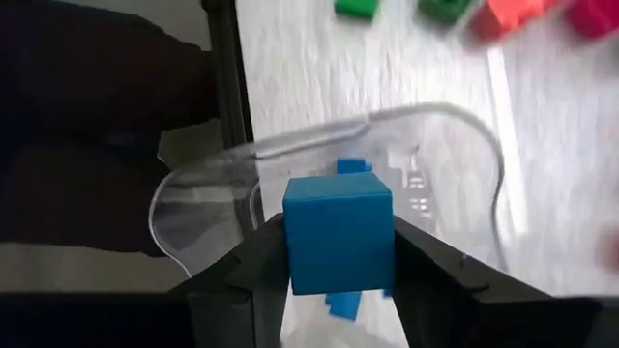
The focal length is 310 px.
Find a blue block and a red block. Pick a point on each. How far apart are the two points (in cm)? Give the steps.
Blue block: pixel (338, 211), depth ≈ 8.6 cm
Red block: pixel (592, 14), depth ≈ 19.6 cm
Gap in the image plane ≈ 20.3 cm
Depth gap = 19.6 - 8.6 = 11.0 cm
Straight-line distance = √(gap in the image plane² + depth gap²) = √(20.3² + 11.0²) = 23.1 cm
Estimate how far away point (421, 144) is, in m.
0.237
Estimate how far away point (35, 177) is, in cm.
50.7
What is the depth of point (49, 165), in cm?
51.1
